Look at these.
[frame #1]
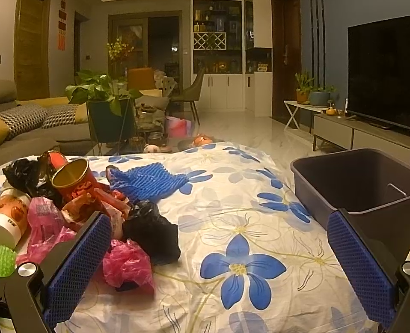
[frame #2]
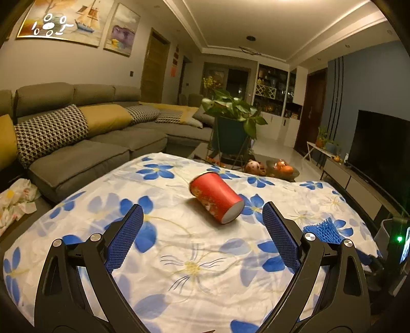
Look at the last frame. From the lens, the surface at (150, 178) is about 0.32 m away.
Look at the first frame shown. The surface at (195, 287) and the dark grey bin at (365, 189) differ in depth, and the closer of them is the surface at (195, 287).
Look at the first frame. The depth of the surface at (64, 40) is 3.58 m.
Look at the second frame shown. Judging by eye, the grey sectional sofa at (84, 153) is 0.74 m from the camera.
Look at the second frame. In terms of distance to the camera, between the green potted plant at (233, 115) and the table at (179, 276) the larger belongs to the green potted plant.
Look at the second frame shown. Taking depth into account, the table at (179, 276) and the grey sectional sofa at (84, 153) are 0.93 m apart.
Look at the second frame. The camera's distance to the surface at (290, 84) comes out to 3.83 m.
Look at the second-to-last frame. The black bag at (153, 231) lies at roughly 0.31 m from the camera.
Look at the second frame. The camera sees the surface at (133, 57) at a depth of 1.87 m.
